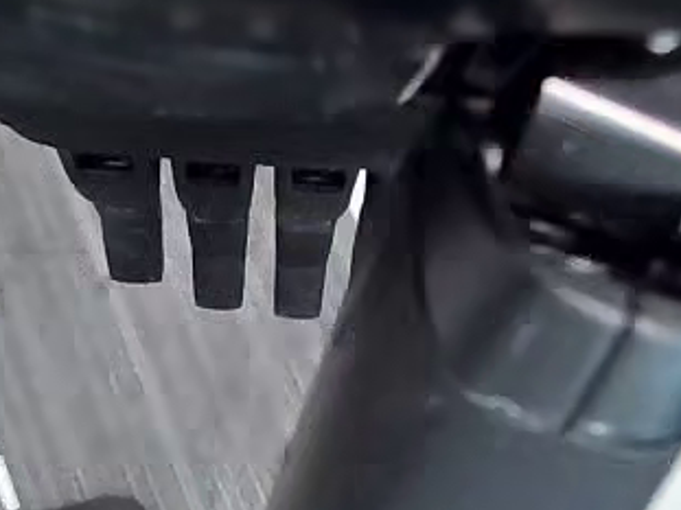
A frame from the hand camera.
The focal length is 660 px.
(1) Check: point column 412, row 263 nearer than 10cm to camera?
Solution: yes
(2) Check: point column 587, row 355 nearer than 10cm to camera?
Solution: yes
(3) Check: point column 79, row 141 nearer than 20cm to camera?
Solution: yes
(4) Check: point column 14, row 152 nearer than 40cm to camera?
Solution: no
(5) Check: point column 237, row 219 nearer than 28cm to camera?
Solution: yes
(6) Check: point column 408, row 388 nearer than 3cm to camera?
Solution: no
